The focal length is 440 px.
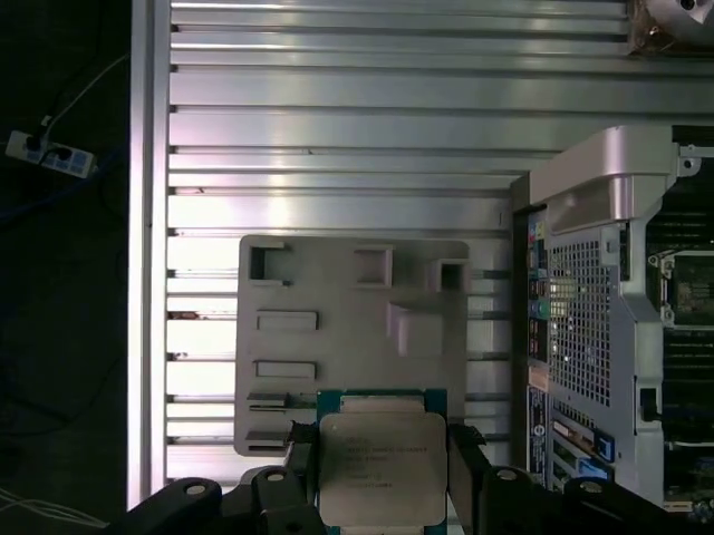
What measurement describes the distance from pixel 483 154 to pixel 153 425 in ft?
1.349

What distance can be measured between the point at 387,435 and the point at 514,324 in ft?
0.977

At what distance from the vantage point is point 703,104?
1.441 feet

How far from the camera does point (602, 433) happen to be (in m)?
0.291

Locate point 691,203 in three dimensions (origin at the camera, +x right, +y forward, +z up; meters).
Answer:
(0.319, 0.415, 0.067)

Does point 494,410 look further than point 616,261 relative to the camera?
Yes

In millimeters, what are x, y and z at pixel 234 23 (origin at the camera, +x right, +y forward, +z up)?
(-118, 428, 245)

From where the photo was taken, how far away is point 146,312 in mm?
422

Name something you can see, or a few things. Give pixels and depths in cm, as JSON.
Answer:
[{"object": "cpu", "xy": [378, 469], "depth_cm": 14.8}, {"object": "flat grey plastic fixture tray", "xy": [336, 290], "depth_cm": 41.7}, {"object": "slatted aluminium table", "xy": [336, 112], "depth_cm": 42.9}]

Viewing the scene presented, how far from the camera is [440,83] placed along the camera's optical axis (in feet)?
1.415

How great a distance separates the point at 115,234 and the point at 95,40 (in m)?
0.552

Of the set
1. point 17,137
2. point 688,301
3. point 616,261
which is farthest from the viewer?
point 17,137

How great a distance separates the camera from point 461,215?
16.91 inches

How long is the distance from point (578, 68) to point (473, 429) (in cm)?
42.7

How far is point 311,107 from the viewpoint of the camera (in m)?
0.428

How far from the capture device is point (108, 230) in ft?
4.000

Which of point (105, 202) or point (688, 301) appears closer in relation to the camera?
point (688, 301)

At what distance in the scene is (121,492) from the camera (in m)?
1.216
